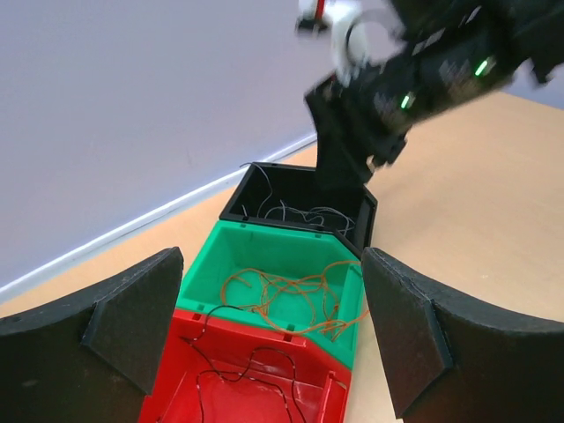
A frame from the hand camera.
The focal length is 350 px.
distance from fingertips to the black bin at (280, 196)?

35.3 centimetres

